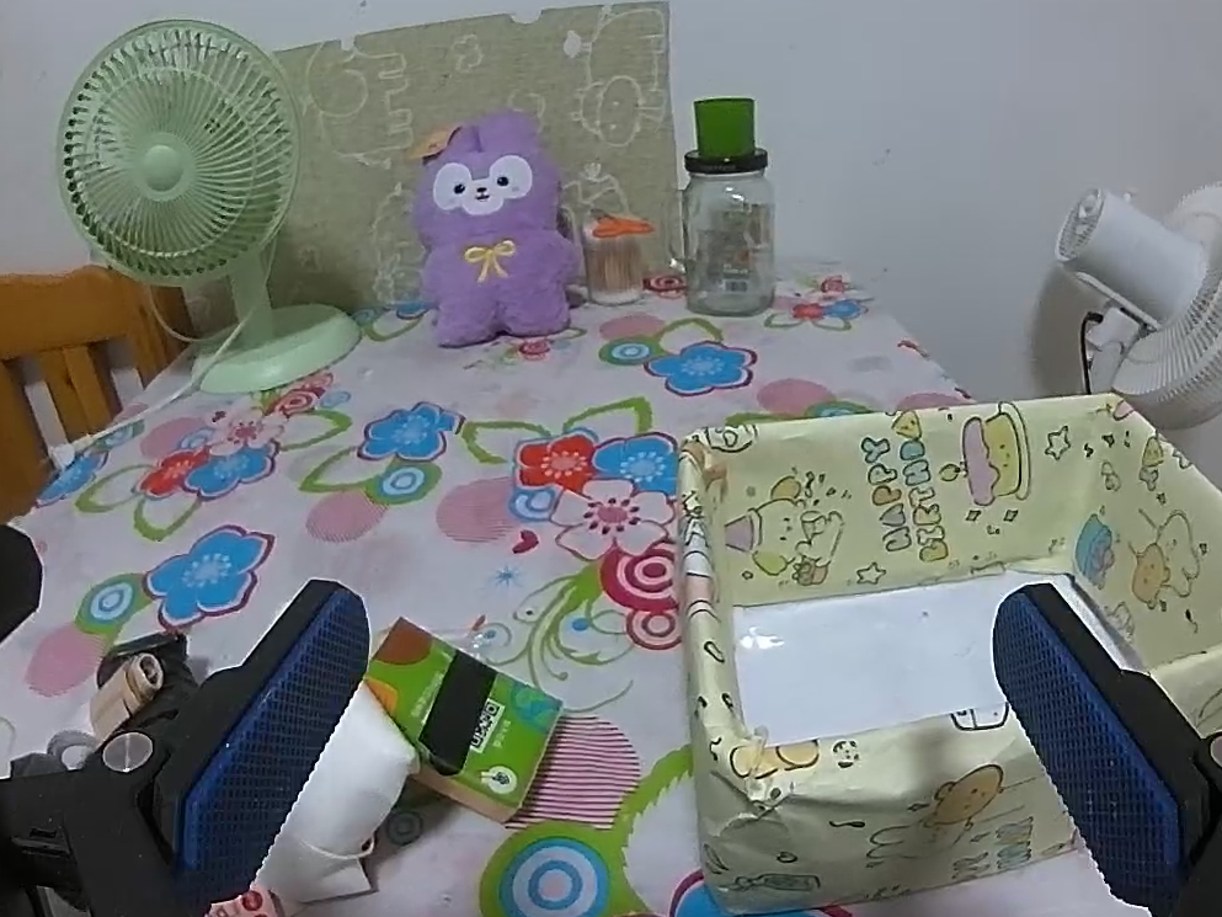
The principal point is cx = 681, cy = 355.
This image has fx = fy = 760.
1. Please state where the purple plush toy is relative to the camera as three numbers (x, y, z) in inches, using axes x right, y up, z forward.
(-5.8, 3.6, 24.7)
